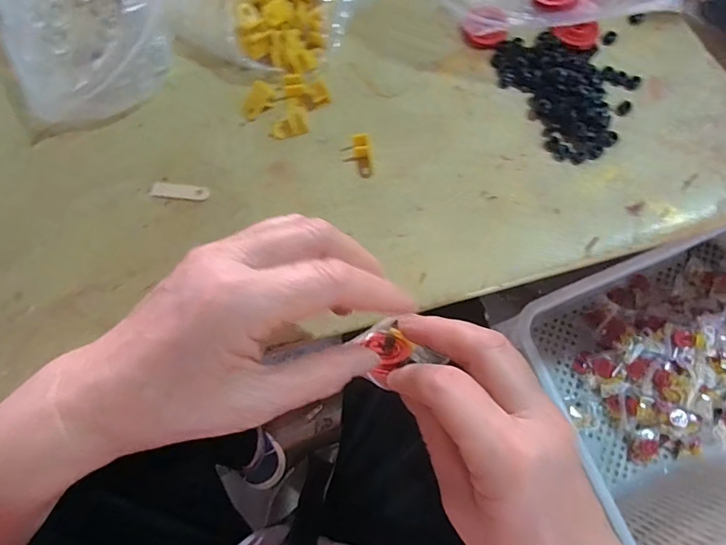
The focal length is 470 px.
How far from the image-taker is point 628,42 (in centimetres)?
33.0

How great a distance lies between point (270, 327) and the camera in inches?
7.09

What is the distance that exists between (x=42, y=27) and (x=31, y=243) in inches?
6.38

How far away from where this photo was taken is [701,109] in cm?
31.5

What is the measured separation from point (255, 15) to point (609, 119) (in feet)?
0.835

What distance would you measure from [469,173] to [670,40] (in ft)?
0.600

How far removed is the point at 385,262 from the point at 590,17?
226mm

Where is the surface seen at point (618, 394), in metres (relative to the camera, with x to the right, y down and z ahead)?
(0.520, 0.248, 0.936)

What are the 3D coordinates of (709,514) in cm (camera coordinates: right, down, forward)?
(55.7, 38.8, 73.8)

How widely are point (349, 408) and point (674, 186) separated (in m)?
0.319

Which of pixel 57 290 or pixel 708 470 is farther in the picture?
pixel 708 470

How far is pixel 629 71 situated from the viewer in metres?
0.323

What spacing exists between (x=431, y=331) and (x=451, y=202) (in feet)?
0.386

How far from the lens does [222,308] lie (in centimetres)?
17.5

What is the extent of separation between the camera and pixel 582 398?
0.963 m

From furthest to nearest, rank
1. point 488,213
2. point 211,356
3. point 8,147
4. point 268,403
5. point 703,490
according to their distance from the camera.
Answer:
point 703,490, point 8,147, point 488,213, point 268,403, point 211,356

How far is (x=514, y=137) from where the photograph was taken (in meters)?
0.320

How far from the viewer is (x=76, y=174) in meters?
0.331

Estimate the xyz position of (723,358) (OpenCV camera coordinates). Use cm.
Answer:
(71.7, 17.1, 90.7)

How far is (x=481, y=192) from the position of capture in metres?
0.311

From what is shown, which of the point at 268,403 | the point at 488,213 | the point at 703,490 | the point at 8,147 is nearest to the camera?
the point at 268,403

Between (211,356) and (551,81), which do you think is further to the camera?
(551,81)

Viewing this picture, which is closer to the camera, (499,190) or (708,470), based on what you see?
(499,190)
